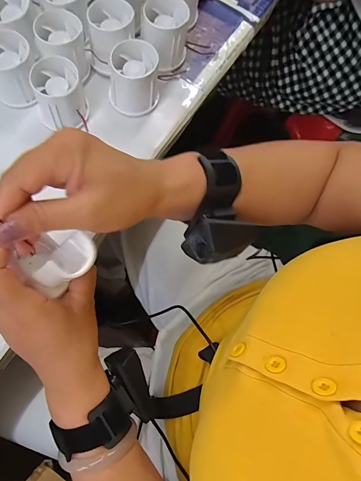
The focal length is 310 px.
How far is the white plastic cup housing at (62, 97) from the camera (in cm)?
34.3
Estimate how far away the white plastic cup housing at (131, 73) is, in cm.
34.7
